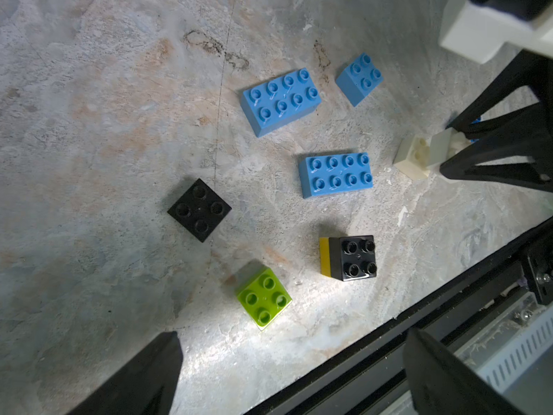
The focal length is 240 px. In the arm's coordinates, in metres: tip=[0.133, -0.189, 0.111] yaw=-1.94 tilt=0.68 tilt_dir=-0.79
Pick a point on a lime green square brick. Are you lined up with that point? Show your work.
Lime green square brick: at (264, 298)
Spot straight below the gripper: (256, 297)
Gap right in the picture ≈ 0.006 m
Gap up in the picture ≈ -0.002 m
Picture right, in the arm's axes = (cos(yaw), sin(yaw)) = (cos(-1.94), sin(-1.94)) = (-0.361, -0.933)
Picture up, in the arm's axes = (-sin(yaw), cos(yaw)) = (0.933, -0.361)
Move = gap right × picture right + gap up × picture up = 0.006 × (-0.361, -0.933) + (-0.002) × (0.933, -0.361) = (-0.004, -0.005) m
Target = tip + move = (0.133, -0.189) + (-0.004, -0.005) = (0.129, -0.194) m
Length of the move = √((-0.004)² + (-0.005)²) = 0.006 m
Lined up (within 0.02 m)? 0.006 < 0.02, so yes
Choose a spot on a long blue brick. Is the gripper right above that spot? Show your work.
Long blue brick: at (334, 173)
Spot straight below the gripper: (256, 297)
Gap right in the picture ≈ 0.068 m
Gap up in the picture ≈ 0.093 m
Picture right, in the arm's axes = (cos(yaw), sin(yaw)) = (cos(-1.94), sin(-1.94)) = (-0.361, -0.933)
Picture up, in the arm's axes = (-sin(yaw), cos(yaw)) = (0.933, -0.361)
Move = gap right × picture right + gap up × picture up = 0.068 × (-0.361, -0.933) + 0.093 × (0.933, -0.361) = (0.062, -0.097) m
Target = tip + move = (0.133, -0.189) + (0.062, -0.097) = (0.195, -0.286) m
Length of the move = √(0.062² + (-0.097)²) = 0.115 m
Lined up (within 0.02 m)? 0.115 ≥ 0.02, so no
